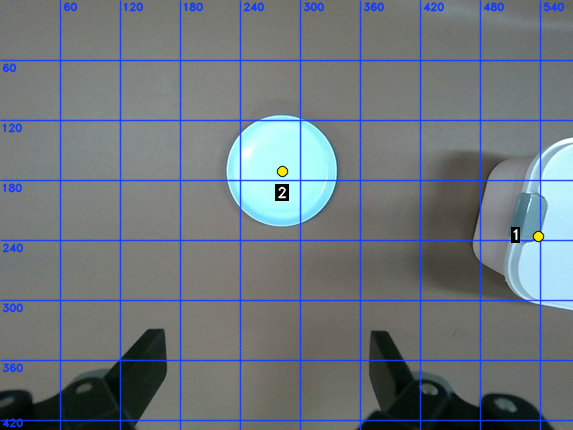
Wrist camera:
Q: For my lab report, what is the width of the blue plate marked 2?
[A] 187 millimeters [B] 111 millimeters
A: A
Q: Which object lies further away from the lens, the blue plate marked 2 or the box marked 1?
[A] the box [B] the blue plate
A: B
